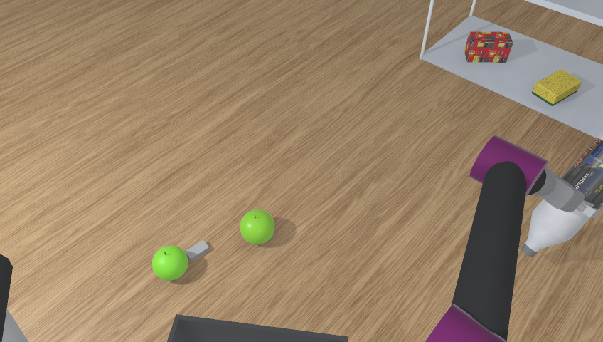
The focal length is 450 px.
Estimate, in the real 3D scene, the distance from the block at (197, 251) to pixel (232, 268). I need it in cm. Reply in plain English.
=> Just about 9.4 cm.
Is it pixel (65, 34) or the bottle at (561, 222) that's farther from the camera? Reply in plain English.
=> Looks like pixel (65, 34).
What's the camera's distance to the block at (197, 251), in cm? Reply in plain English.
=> About 104.0 cm from the camera.
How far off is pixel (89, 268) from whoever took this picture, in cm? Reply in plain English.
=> It's 103.8 cm away.
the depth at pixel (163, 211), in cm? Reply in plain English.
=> I'd say 113.5 cm.
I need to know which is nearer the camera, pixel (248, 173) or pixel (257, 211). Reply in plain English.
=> The nearer one is pixel (257, 211).
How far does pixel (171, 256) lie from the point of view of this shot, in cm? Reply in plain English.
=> Roughly 97.0 cm.
